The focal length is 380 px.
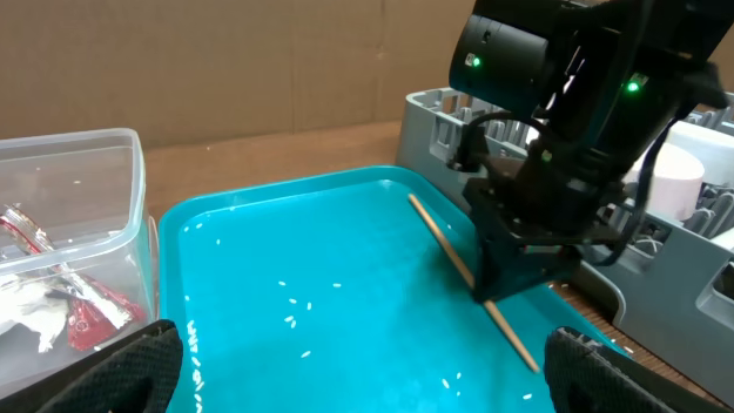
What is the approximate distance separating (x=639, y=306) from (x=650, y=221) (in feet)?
0.236

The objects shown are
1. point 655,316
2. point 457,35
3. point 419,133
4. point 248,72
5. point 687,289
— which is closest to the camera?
point 687,289

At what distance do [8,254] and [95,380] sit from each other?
1.285 ft

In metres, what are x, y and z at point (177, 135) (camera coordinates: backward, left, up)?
(-0.556, 0.278, 0.104)

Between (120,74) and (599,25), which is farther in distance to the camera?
(120,74)

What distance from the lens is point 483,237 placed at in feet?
0.909

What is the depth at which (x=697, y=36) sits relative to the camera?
16.8 centimetres

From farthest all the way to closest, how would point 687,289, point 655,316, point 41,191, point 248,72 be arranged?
point 248,72 → point 41,191 → point 655,316 → point 687,289

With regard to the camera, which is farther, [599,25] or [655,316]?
[655,316]

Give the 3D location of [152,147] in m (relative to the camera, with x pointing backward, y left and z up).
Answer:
(-0.548, 0.312, 0.086)

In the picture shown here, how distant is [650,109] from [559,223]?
8.1 cm

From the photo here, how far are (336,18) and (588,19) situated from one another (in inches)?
16.99

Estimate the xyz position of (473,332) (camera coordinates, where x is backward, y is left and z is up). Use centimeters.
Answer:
(-30.1, -8.4, -10.0)

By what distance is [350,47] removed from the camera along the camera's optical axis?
1.929 feet

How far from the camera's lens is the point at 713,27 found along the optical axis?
0.164 metres

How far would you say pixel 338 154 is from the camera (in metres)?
0.562

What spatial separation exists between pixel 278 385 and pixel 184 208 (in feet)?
0.747

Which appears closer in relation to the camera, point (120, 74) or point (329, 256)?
point (329, 256)

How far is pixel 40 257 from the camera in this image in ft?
0.645

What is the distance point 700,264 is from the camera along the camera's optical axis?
26.1 centimetres

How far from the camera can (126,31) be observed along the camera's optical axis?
46.8 cm

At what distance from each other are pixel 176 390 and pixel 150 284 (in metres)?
0.080

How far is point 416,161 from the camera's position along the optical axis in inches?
19.29
